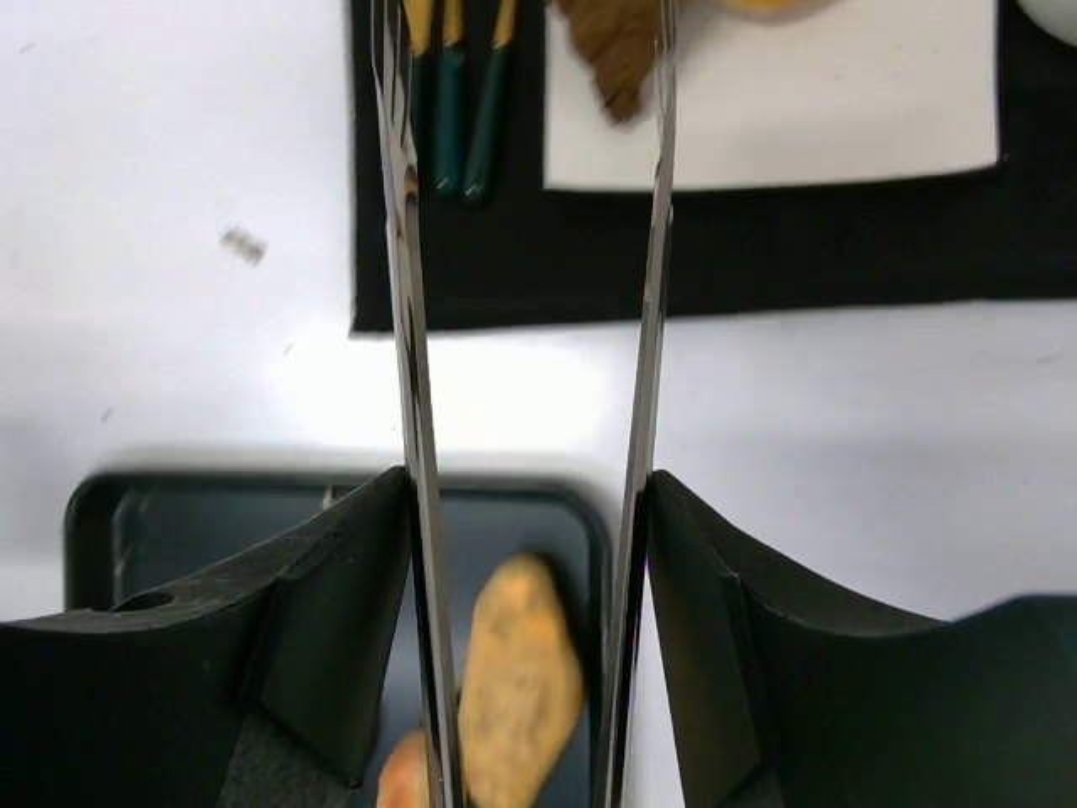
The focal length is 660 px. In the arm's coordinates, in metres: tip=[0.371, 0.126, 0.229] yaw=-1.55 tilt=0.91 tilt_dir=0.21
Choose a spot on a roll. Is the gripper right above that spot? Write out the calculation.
Roll: pixel (517, 682)
Spot straight below the gripper: (635, 443)
Error right in the picture ≈ -0.055 m
Error up in the picture ≈ -0.119 m
Picture right, in the arm's axes = (cos(yaw), sin(yaw)) = (cos(-1.55), sin(-1.55)) = (0.021, -1.000)
Picture up, in the arm's axes = (-sin(yaw), cos(yaw)) = (1.000, 0.021)
Move = error right × picture right + error up × picture up = -0.055 × (0.021, -1.000) + (-0.119) × (1.000, 0.021) = (-0.120, 0.053) m
Goal = tip + move = (0.371, 0.126) + (-0.120, 0.053) = (0.251, 0.179) m
Length of the move = √((-0.120)² + 0.053²) = 0.131 m
Lined up (within 0.02 m)? 0.131 ≥ 0.02, so no
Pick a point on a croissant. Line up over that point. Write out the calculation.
Croissant: pixel (616, 44)
Spot straight below the gripper: (635, 443)
Error right in the picture ≈ -0.002 m
Error up in the picture ≈ 0.186 m
Picture right, in the arm's axes = (cos(yaw), sin(yaw)) = (cos(-1.55), sin(-1.55)) = (0.021, -1.000)
Picture up, in the arm's axes = (-sin(yaw), cos(yaw)) = (1.000, 0.021)
Move = error right × picture right + error up × picture up = -0.002 × (0.021, -1.000) + 0.186 × (1.000, 0.021) = (0.186, 0.006) m
Goal = tip + move = (0.371, 0.126) + (0.186, 0.006) = (0.557, 0.132) m
Length of the move = √(0.186² + 0.006²) = 0.186 m
Lined up before the move (within 0.02 m)? 0.186 ≥ 0.02, so no
